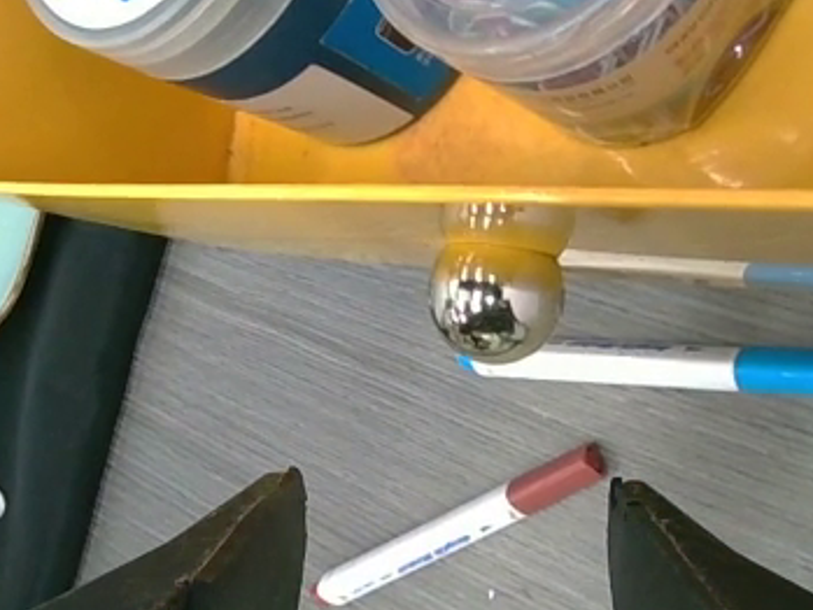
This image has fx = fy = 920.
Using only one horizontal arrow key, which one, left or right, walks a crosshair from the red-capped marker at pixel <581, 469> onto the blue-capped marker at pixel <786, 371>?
Right.

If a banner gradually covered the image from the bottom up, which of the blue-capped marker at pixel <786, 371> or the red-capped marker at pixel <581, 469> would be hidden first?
The red-capped marker.

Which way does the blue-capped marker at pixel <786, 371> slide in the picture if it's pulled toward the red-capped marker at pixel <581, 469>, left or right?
Left.

